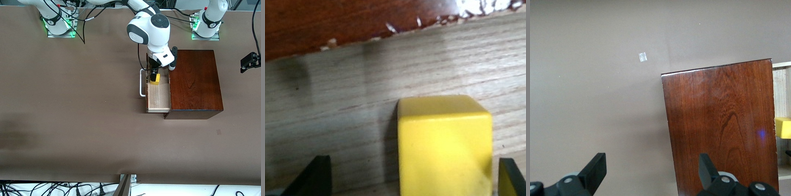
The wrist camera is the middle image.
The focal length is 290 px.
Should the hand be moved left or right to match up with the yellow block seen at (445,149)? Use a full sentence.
To bring the tool in line with the yellow block seen at (445,149), nudge it right.
